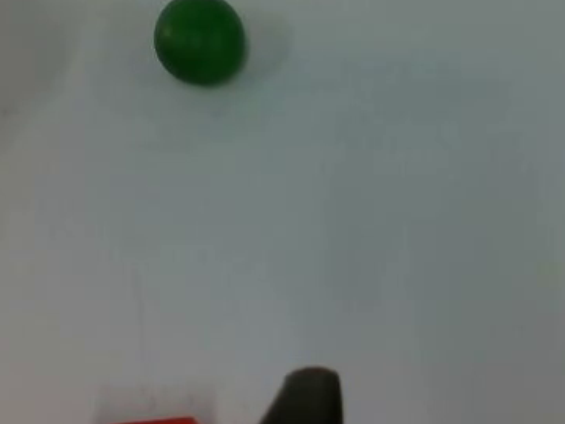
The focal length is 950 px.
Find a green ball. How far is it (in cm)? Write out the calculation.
Position in the image: (200, 30)
Edges: (154, 38), (245, 38)
Apparent span = 245 - 154 = 91 px
Actual span ~ 4.3 cm
Depth = focal length * actual span / apparent span = 950 * 4.3 / 91 = 44.9 cm
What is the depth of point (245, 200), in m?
0.45
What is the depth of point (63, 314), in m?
0.42
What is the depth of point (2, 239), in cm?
44.3
